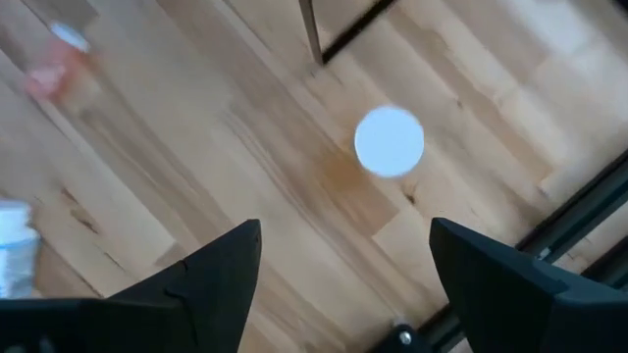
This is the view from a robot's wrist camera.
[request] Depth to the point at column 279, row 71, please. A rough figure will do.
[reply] 28 cm
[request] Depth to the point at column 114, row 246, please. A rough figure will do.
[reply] 29 cm
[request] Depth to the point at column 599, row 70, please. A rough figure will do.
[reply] 27 cm
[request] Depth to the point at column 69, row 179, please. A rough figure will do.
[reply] 29 cm
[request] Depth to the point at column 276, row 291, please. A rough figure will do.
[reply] 29 cm
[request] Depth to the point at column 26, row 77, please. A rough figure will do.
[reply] 28 cm
